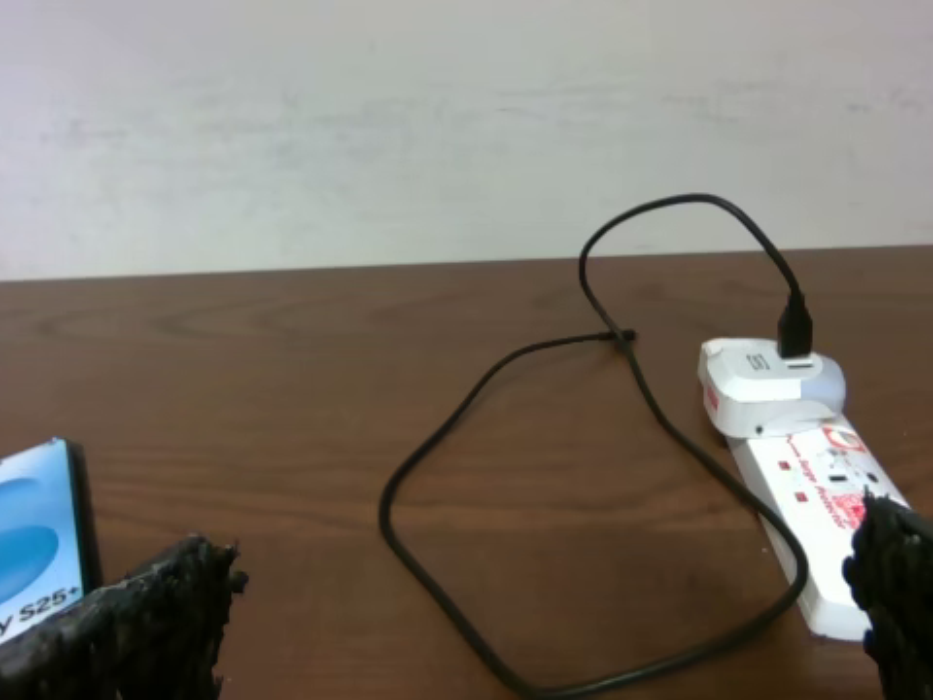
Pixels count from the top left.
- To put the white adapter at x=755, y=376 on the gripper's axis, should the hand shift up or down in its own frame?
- down
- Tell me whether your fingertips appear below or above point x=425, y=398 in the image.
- below
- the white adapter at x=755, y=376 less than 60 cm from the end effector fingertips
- yes
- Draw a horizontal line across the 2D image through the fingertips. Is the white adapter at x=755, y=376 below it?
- no
